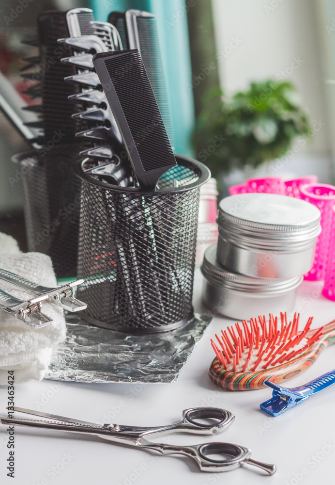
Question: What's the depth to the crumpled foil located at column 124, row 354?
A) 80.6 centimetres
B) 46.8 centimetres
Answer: B

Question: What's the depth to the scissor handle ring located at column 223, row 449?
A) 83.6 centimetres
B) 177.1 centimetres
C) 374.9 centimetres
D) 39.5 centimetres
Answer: D

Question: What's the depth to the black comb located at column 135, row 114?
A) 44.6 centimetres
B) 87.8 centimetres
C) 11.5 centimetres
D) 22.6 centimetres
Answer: A

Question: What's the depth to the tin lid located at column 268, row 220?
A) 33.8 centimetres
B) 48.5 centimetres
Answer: B

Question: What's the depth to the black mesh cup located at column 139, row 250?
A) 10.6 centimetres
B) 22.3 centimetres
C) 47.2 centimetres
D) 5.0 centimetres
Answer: C

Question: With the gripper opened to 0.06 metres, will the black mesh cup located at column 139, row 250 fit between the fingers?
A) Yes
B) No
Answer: B

